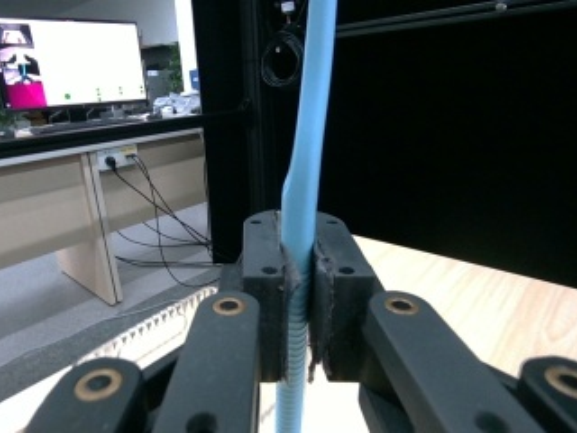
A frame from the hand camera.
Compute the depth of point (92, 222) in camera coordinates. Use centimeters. 142.3
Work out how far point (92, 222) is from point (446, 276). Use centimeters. 130.3
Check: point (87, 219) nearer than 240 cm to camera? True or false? True
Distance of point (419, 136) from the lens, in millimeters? 1093
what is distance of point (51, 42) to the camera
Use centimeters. 147.3
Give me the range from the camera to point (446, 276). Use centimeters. 52.6
